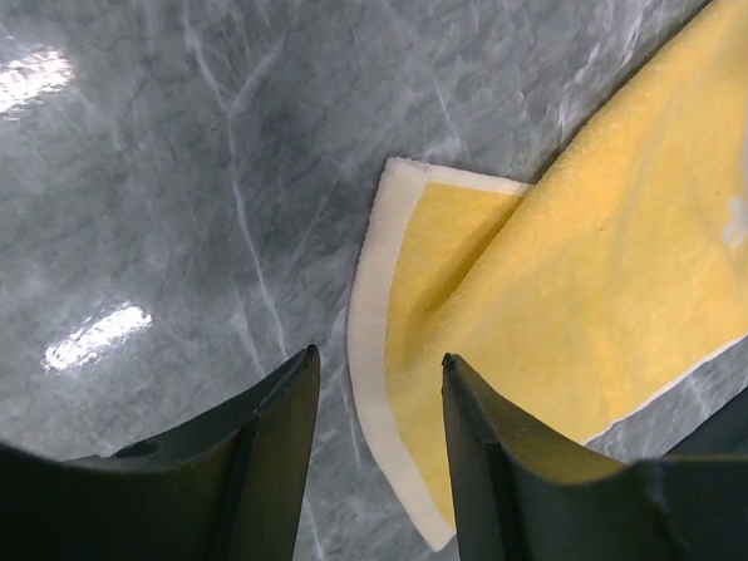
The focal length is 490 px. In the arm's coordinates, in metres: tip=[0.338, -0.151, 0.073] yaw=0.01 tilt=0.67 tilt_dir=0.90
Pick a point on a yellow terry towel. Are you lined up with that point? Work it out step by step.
Yellow terry towel: at (590, 285)
Where the gripper would land if lowered vertically: (320, 297)
Error right in the image ≈ 0.152 m
Error up in the image ≈ -0.018 m, after correcting for the viewing angle (in raw pixels, the point is above the landing spot)
Image right, in the arm's axes = (cos(yaw), sin(yaw)) = (cos(0.01), sin(0.01)) = (1.000, 0.010)
Image up, in the arm's axes = (-sin(yaw), cos(yaw)) = (-0.010, 1.000)
Move = error right * image right + error up * image up = 0.152 * (1.000, 0.010) + (-0.018) * (-0.010, 1.000) = (0.152, -0.016) m
Goal = tip + move = (0.338, -0.151) + (0.152, -0.016) = (0.490, -0.167) m
Distance to move = sqrt(0.152^2 + (-0.016)^2) = 0.153 m
Lined up (within 0.02 m)? 0.153 >= 0.02, so no
